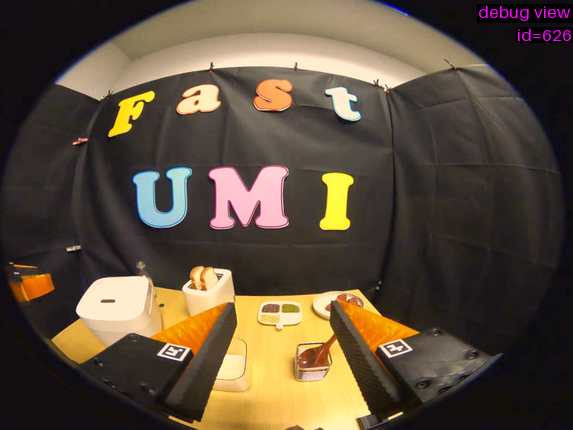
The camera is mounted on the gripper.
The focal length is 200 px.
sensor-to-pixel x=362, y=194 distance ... 0.914 m
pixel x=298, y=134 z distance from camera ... 0.851 m
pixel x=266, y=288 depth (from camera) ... 0.856 m
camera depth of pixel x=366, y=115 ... 0.937 m
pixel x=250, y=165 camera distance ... 0.814 m
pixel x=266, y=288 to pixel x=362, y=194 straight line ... 0.705 m
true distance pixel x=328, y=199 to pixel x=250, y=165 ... 0.401 m
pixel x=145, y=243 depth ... 0.735 m
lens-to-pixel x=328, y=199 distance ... 0.884 m
